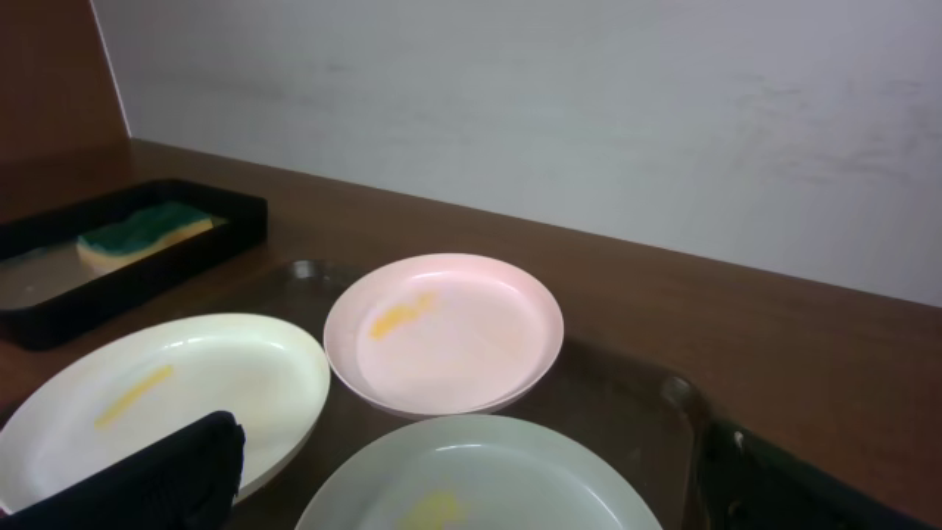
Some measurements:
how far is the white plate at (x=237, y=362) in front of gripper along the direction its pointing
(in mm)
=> 230 millimeters.
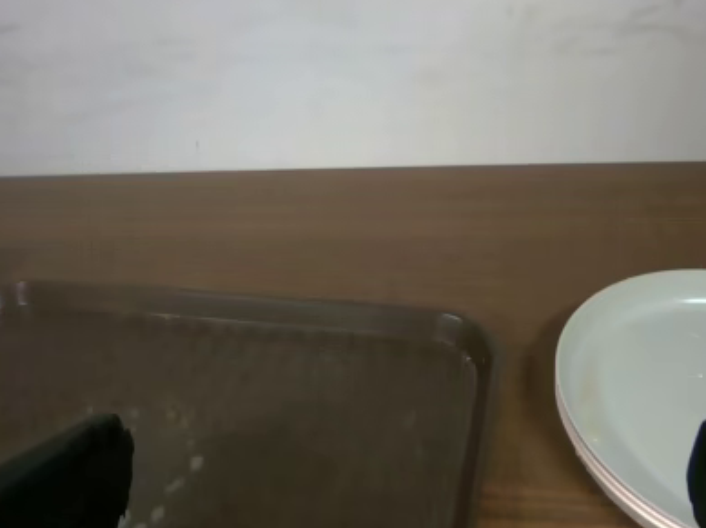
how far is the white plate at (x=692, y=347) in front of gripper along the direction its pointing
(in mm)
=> 210 millimeters.
